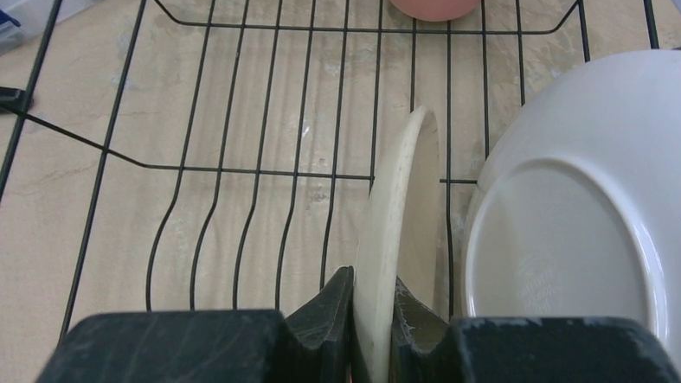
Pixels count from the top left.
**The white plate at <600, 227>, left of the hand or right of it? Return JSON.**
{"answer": "right"}

